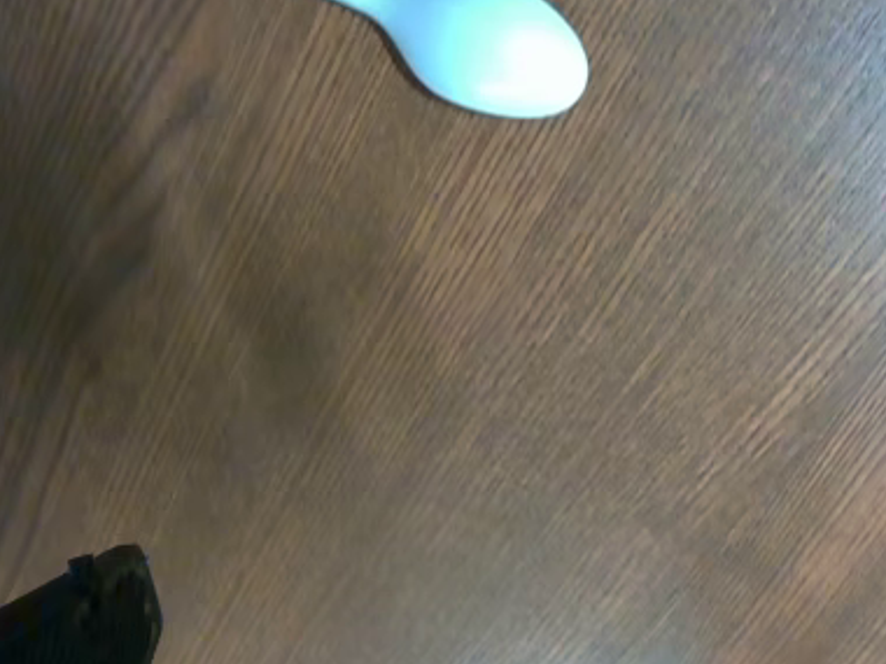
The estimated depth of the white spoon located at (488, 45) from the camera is 7.5 inches.
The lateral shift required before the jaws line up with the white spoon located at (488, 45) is 0.3 inches left.
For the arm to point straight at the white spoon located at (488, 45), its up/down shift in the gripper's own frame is 2.1 inches up.
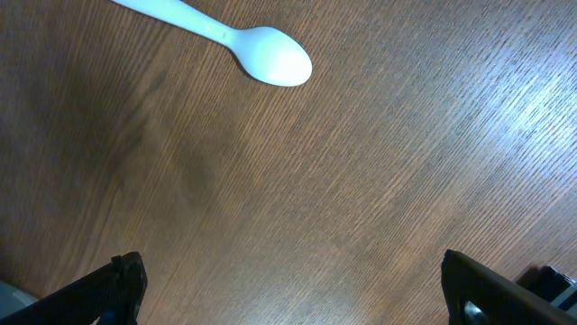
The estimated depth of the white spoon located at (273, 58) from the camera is 7.5 inches.
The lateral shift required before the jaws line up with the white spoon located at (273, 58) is 0.3 inches left.
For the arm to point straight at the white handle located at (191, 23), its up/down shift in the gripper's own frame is 2.9 inches up.
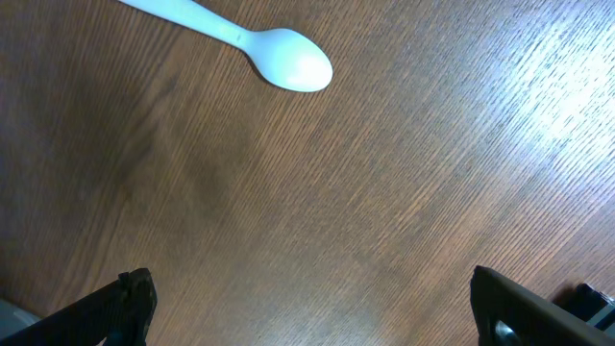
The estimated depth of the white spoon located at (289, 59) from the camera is 7.5 inches.
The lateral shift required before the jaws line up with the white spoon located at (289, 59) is 0.4 inches left.
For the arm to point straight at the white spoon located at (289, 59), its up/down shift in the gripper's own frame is 2.2 inches up.
